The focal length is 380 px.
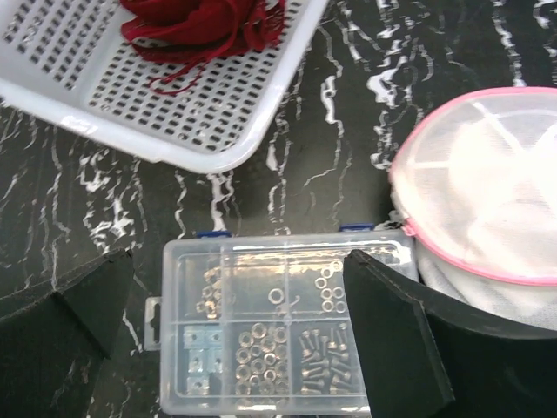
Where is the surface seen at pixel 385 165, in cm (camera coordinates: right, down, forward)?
(10.0, -4.0, 36.1)

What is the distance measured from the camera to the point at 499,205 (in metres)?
0.261

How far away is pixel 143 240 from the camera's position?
0.355 m

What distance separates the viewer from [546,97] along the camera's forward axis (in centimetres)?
27.7

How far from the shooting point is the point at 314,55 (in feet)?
1.292

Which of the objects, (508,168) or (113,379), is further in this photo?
(113,379)

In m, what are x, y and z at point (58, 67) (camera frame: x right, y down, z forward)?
(-0.219, -0.141, 0.360)

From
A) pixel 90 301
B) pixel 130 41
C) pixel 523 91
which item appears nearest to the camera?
pixel 90 301

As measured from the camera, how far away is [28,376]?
2.99 inches

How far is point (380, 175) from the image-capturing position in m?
0.359

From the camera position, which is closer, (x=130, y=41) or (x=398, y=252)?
(x=398, y=252)

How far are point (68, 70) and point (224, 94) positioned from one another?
0.160 m

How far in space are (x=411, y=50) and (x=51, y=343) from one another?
40.5 cm

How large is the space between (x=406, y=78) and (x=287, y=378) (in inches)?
11.80

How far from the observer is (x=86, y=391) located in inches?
4.10

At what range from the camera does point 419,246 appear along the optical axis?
11.71 inches

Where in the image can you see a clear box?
[268, 331]

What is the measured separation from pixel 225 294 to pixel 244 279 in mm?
20
